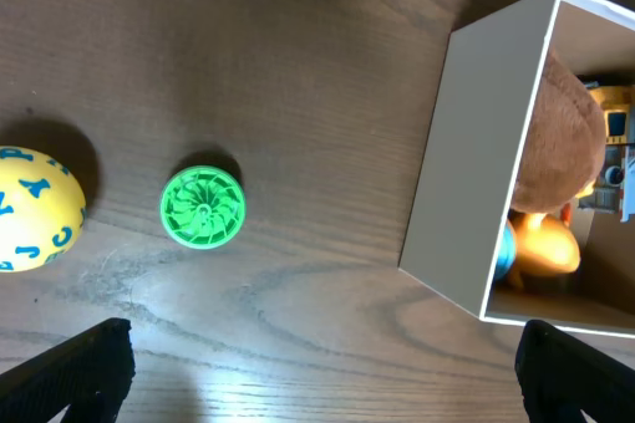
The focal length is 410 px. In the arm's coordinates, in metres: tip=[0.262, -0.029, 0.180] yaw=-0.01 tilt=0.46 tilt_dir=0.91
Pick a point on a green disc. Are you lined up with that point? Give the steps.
Green disc: at (201, 207)
Going straight down, the gripper lands at: (240, 228)
Error right in the image ~ -0.023 m
Error up in the image ~ 0.015 m
Image right, in the arm's axes = (cos(yaw), sin(yaw)) = (cos(-0.01), sin(-0.01)) = (1.000, -0.010)
Image up, in the arm's axes = (-sin(yaw), cos(yaw)) = (0.010, 1.000)
Move = error right * image right + error up * image up = -0.023 * (1.000, -0.010) + 0.015 * (0.010, 1.000) = (-0.023, 0.015) m
Target = tip + move = (0.262, -0.029) + (-0.023, 0.015) = (0.239, -0.014) m
Length of the move = sqrt((-0.023)**2 + 0.015**2) = 0.027 m
Lined up (within 0.02 m)? 0.027 >= 0.02, so no
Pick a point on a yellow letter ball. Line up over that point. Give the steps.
Yellow letter ball: at (5, 207)
Going straight down, the gripper lands at: (240, 228)
Error right in the image ~ -0.111 m
Error up in the image ~ 0.021 m
Image right, in the arm's axes = (cos(yaw), sin(yaw)) = (cos(-0.01), sin(-0.01)) = (1.000, -0.010)
Image up, in the arm's axes = (-sin(yaw), cos(yaw)) = (0.010, 1.000)
Move = error right * image right + error up * image up = -0.111 * (1.000, -0.010) + 0.021 * (0.010, 1.000) = (-0.111, 0.022) m
Target = tip + move = (0.262, -0.029) + (-0.111, 0.022) = (0.151, -0.007) m
Length of the move = sqrt((-0.111)**2 + 0.022**2) = 0.113 m
Already lined up (within 0.02 m)? 0.113 >= 0.02, so no
